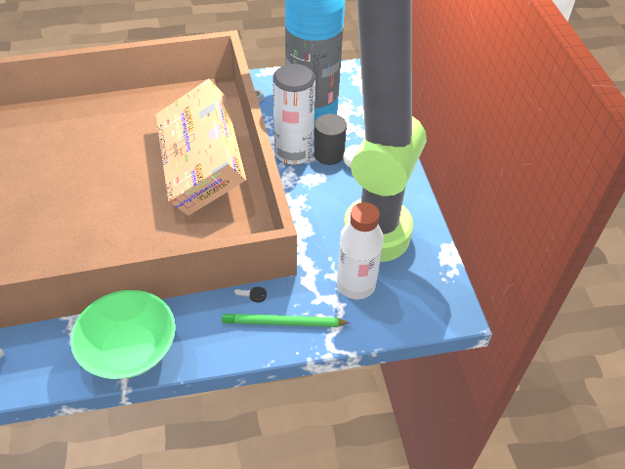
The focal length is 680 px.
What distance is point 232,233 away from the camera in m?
0.852

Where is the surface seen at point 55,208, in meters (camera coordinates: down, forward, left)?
(-0.033, 0.871, 0.328)

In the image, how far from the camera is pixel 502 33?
741 millimetres

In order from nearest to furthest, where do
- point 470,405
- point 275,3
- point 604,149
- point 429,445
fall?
point 604,149
point 470,405
point 429,445
point 275,3

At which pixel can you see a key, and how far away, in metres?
(253, 294), 0.794 metres

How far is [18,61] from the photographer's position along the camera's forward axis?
947 millimetres

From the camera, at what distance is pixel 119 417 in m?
1.481

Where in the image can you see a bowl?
[123,334]

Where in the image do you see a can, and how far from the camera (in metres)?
(293,113), 0.861 metres

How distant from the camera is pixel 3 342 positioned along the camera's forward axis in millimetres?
749

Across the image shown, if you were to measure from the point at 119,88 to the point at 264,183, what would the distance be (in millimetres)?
303

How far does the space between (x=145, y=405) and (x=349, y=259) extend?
927mm

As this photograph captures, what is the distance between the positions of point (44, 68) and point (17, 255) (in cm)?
29.7

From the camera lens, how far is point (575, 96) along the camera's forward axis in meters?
0.614

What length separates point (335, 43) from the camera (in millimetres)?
883

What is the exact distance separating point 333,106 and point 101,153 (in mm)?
329

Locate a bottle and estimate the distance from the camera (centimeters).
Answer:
[359, 252], 73.0 centimeters

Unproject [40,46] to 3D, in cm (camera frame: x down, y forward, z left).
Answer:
(-63.9, 232.2, 92.4)

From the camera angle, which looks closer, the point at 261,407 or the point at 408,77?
the point at 408,77

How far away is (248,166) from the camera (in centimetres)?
92.7

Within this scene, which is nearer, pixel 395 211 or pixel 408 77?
pixel 408 77
